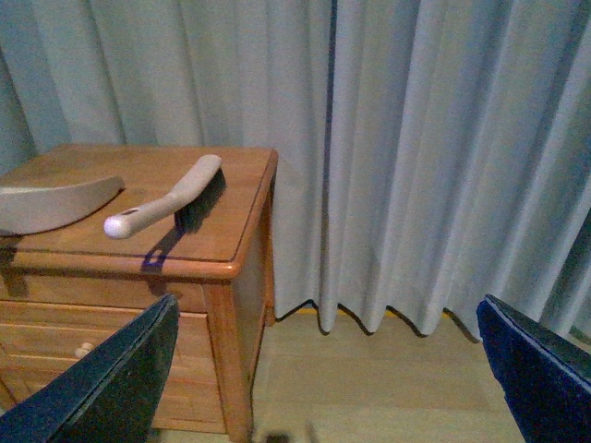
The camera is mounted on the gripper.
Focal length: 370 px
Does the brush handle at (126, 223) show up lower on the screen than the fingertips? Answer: no
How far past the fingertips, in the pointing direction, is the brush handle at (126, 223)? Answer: ~21.3 cm
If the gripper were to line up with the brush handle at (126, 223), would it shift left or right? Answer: left
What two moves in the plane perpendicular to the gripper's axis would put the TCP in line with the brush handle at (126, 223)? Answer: left 16.2 cm, down 9.5 cm
